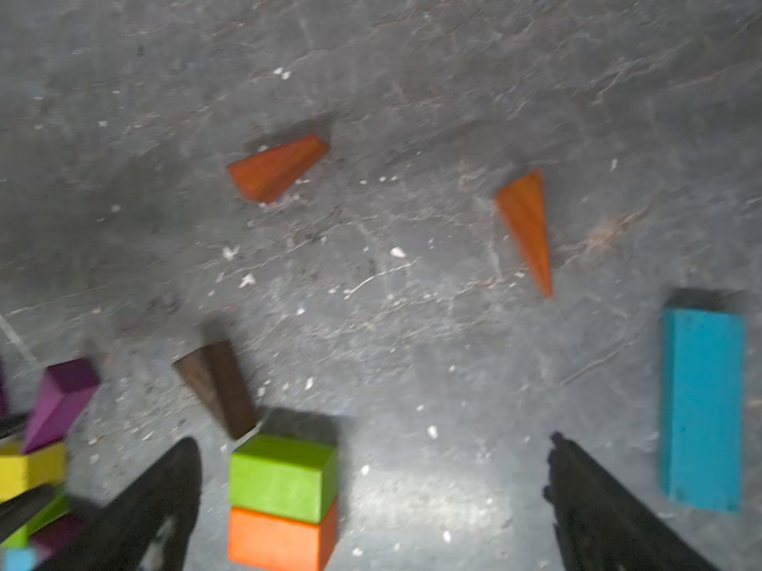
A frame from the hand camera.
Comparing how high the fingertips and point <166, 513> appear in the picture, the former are higher.
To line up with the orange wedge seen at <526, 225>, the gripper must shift right.
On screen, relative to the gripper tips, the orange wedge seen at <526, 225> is higher.
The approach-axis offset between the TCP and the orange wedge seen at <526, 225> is 12.3 centimetres.
